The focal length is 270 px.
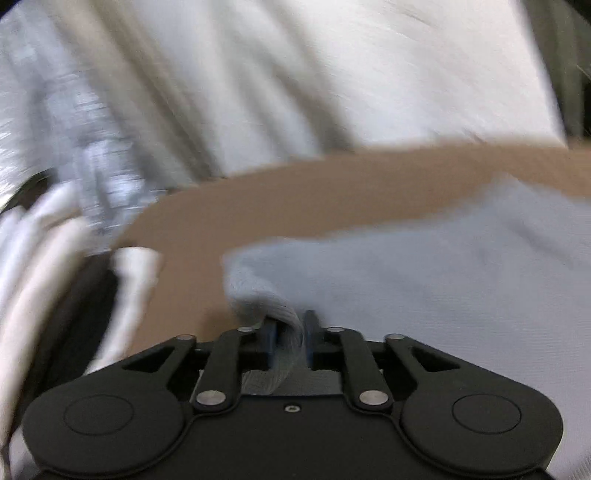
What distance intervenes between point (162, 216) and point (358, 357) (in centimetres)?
48.4

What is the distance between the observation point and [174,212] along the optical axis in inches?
18.04

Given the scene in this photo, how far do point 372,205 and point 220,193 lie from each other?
0.254m

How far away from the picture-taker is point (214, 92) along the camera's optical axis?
0.608 m

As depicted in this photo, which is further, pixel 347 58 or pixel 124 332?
pixel 347 58

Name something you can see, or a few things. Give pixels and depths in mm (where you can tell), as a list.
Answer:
- light grey knit garment [443,273]
- brown table [296,199]: 316 mm
- cream cloth [332,74]: 430 mm

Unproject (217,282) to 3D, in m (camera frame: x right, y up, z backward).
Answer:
(-0.075, -0.023, -0.271)

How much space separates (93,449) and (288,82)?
0.596 metres

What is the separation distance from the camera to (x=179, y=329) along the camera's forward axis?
0.248m

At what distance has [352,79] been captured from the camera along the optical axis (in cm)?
43.2

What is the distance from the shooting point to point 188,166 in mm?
1041

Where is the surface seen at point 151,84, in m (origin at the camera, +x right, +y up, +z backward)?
(-0.560, 0.697, -0.836)

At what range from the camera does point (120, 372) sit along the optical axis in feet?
0.202

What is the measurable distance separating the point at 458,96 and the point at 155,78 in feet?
3.413

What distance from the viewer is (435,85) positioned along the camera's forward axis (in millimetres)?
398

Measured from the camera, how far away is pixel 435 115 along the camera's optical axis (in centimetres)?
43.3

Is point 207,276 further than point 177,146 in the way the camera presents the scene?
No

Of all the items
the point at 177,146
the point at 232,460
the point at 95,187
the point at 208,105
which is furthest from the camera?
the point at 177,146
